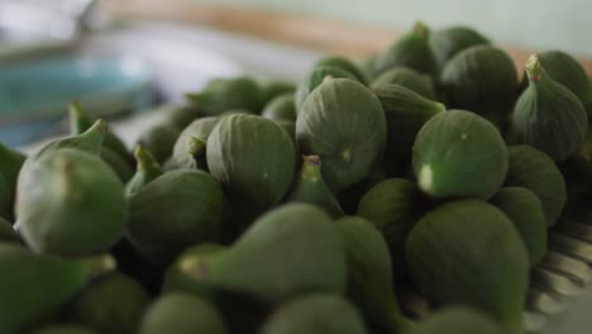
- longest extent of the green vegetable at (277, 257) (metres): 0.062
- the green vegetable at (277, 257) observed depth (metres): 0.368
